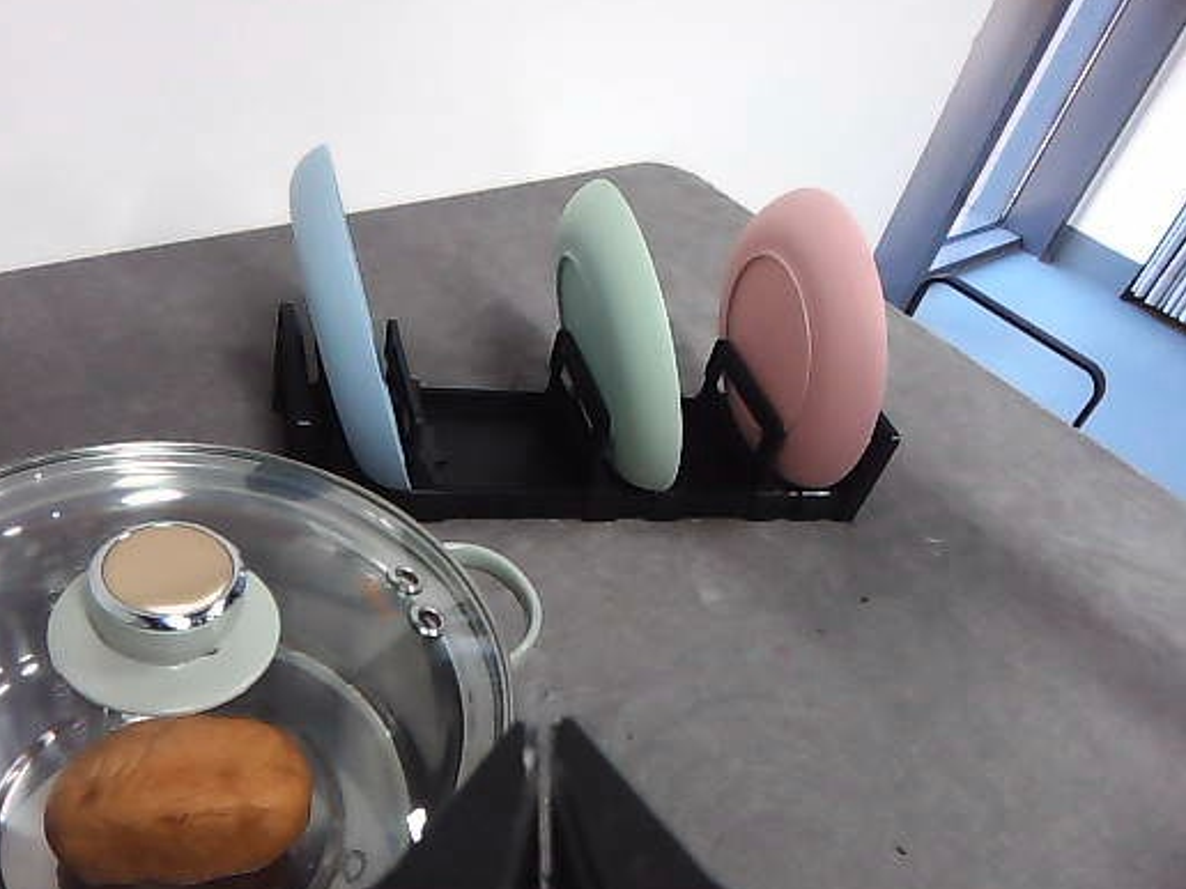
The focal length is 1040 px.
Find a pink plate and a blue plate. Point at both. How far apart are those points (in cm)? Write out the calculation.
Pink plate: at (805, 295), depth ~ 64.9 cm
Blue plate: at (320, 226), depth ~ 52.9 cm
Difference across the image ~ 27.4 cm
Depth difference = 64.9 - 52.9 = 12.0 cm
Total distance = sqrt(difference across the image**2 + depth difference**2) = sqrt(27.4**2 + 12.0**2) = 29.9 cm
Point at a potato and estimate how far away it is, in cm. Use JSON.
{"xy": [191, 798], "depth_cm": 37.5}
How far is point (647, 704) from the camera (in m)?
0.591
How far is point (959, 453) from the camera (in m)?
0.876
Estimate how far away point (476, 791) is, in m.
0.106
